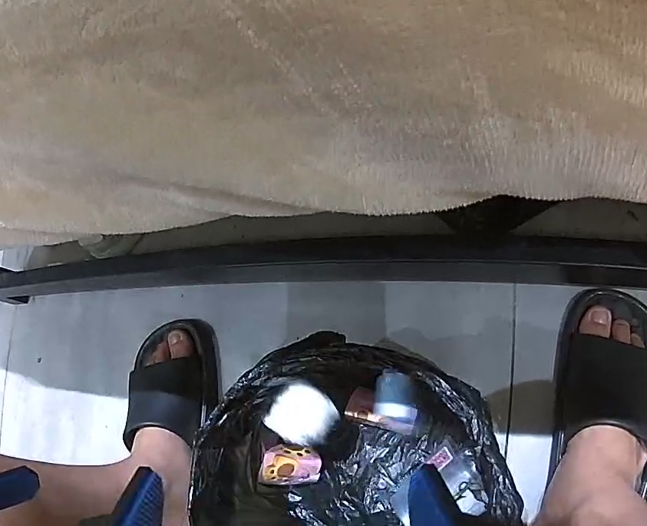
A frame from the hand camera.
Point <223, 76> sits 0.121m from the camera.
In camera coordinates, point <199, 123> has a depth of 0.143m.
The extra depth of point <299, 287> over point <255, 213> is 0.332m.
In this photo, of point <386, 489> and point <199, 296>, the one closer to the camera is point <386, 489>.
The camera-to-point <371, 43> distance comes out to 0.106m.
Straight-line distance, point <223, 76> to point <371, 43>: 0.041m.
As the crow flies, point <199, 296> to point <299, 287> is 0.137m.
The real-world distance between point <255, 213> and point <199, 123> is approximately 0.065m.
